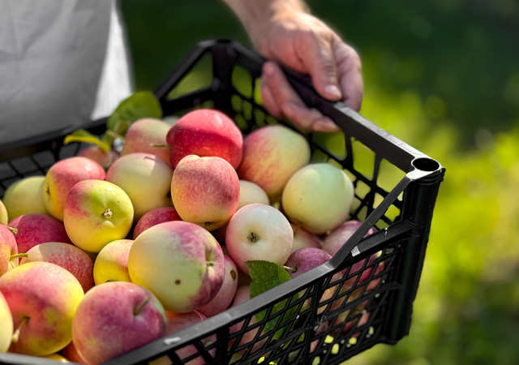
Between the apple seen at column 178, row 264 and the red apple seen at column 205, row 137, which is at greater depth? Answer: The red apple
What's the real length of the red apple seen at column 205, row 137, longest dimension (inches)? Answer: 2.6 inches
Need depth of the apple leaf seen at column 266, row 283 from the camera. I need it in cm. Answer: 61.0 centimetres
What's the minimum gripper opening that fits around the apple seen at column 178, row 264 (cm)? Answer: 7.1 centimetres
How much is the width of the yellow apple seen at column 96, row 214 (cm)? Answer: 5.8 centimetres
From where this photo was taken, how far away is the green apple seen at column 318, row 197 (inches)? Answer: 27.7 inches
